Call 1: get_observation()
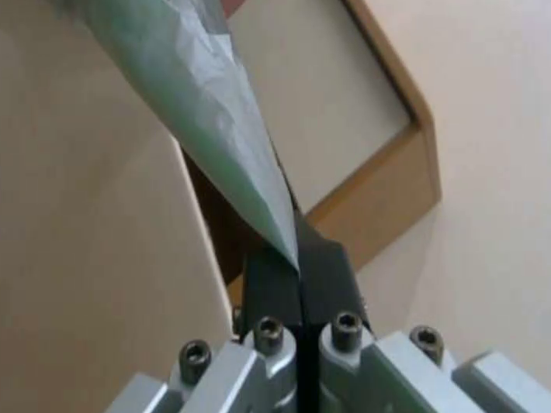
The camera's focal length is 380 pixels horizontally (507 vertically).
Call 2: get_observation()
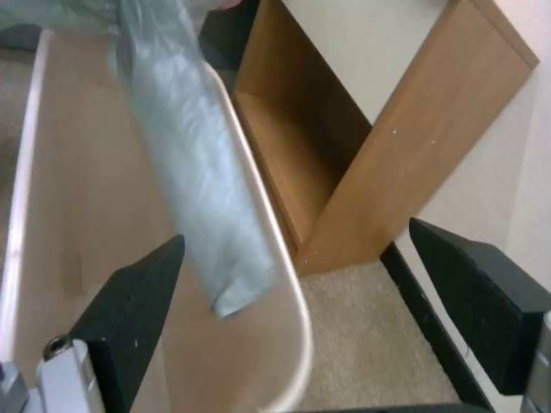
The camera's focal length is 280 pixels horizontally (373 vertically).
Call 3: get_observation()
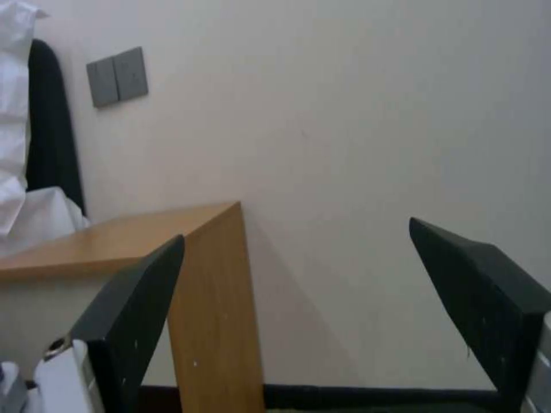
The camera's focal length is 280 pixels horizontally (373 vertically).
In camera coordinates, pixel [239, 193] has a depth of 70.5 centimetres.
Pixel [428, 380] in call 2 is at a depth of 57.8 centimetres.
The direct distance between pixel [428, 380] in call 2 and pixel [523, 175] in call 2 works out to 35.3 centimetres.
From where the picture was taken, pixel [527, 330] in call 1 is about 61.4 centimetres away.
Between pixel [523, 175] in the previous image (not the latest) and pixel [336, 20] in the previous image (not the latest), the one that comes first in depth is pixel [336, 20] in the previous image (not the latest).
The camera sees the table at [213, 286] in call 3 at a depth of 52.8 centimetres.
